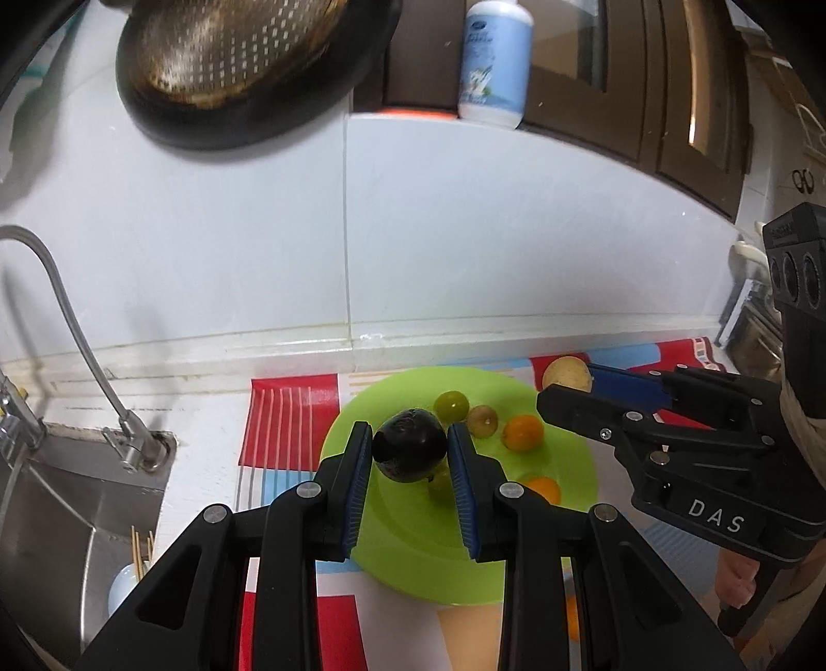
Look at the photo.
Camera-relative depth: does the dark fruit at (411, 443) move closer or farther to get to the lime-green plate at (408, 546)?
Answer: Farther.
Is the dark fruit at (411, 443) narrower than a width of 16 millimetres? (yes/no)
Answer: No.
quick depth q: does the dark fruit at (411, 443) need to go farther from the cam or closer to the cam to get to the orange at (523, 434)?
Answer: Farther.
For reaching the dark fruit at (411, 443), does the lime-green plate at (408, 546) go up or down in the picture?
Answer: Up.
To reach the orange at (523, 434), which vertical direction in the picture must the lime-green plate at (408, 546) travel?
Answer: Up.
